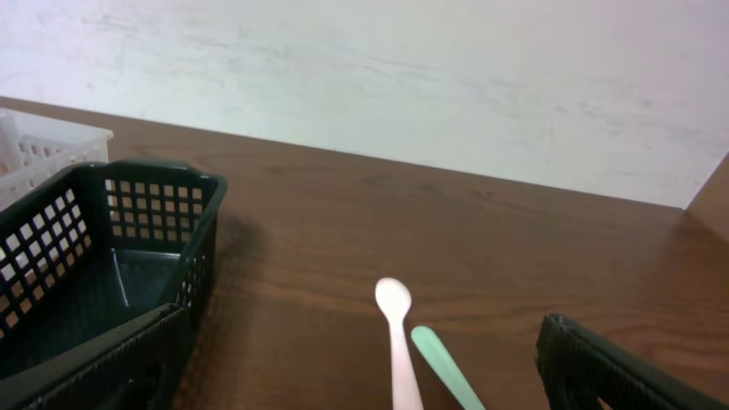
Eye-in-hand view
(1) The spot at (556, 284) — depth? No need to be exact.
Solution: 403 mm
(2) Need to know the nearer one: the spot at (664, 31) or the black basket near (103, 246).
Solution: The black basket near (103, 246)
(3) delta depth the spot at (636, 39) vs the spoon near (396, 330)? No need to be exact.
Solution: 190 mm
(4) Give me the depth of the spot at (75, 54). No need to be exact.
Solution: 561 mm
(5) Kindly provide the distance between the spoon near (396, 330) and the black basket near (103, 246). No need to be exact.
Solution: 275 mm
